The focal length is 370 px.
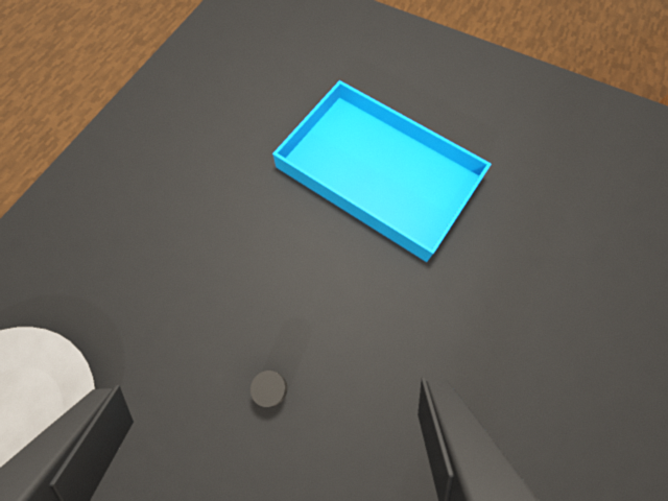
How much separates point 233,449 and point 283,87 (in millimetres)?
464

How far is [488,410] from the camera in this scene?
387 mm

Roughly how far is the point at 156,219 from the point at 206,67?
25.0cm

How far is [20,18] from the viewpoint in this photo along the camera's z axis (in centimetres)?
171.7

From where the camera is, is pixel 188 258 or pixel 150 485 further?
pixel 188 258

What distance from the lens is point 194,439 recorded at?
0.373 metres

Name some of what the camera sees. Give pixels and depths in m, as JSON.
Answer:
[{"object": "plate", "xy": [37, 384], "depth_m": 0.386}, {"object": "tray", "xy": [382, 168], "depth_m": 0.487}, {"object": "cap", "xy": [268, 388], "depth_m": 0.367}]

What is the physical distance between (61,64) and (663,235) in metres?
2.120

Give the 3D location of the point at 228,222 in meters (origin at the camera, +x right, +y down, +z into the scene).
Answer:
(-0.130, -0.034, 0.459)

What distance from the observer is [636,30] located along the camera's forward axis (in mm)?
1745

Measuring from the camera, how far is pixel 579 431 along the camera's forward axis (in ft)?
1.250

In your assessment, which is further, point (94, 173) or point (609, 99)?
point (609, 99)

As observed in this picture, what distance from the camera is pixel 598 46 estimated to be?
1706mm

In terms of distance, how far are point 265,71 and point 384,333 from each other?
0.409m

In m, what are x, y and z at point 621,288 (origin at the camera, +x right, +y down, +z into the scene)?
(0.335, 0.044, 0.436)

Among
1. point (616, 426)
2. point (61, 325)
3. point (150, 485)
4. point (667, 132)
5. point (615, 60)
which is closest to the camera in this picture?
point (150, 485)

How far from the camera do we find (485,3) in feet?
5.894

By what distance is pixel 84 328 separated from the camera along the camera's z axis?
16.19 inches
